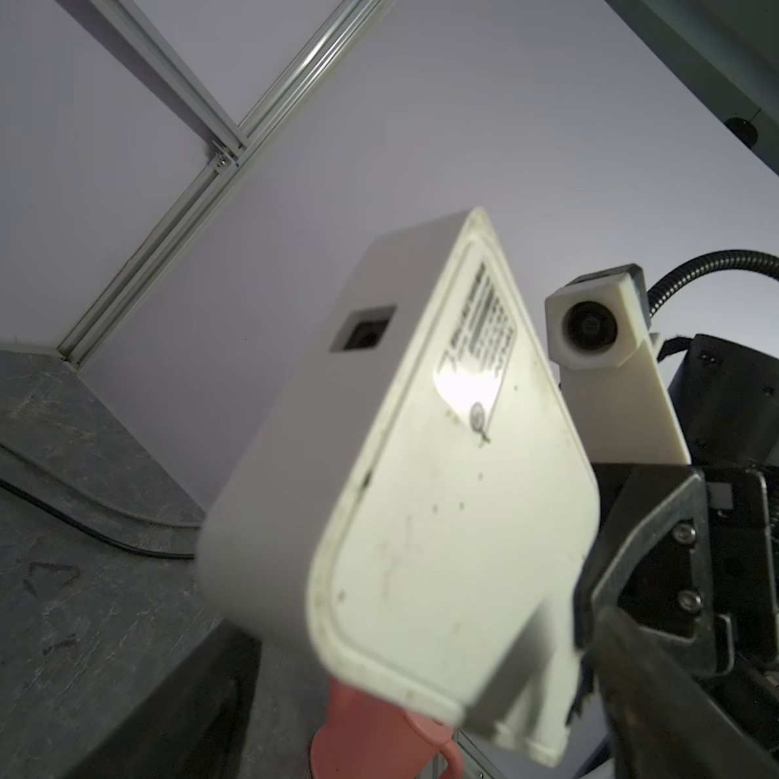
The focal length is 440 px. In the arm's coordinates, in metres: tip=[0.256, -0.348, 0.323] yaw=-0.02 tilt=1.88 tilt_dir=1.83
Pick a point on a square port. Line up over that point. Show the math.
Square port: pixel (364, 330)
Going straight down, the gripper lands at: (412, 641)
Offset right in the picture ≈ -0.045 m
Offset up in the picture ≈ -0.020 m, after correcting for the viewing angle (in raw pixels, the point is above the landing spot)
Picture right, in the arm's axes = (cos(yaw), sin(yaw)) = (cos(-0.02), sin(-0.02)) = (1.000, -0.020)
Picture up, in the arm's axes = (-sin(yaw), cos(yaw)) = (0.020, 1.000)
Move = offset right × picture right + offset up × picture up = -0.045 × (1.000, -0.020) + (-0.020) × (0.020, 1.000) = (-0.045, -0.019) m
Target = tip + move = (0.256, -0.348) + (-0.045, -0.019) = (0.211, -0.367) m
Distance to move = √((-0.045)² + (-0.019)²) = 0.049 m
Already lined up (within 0.02 m)? 0.049 ≥ 0.02, so no
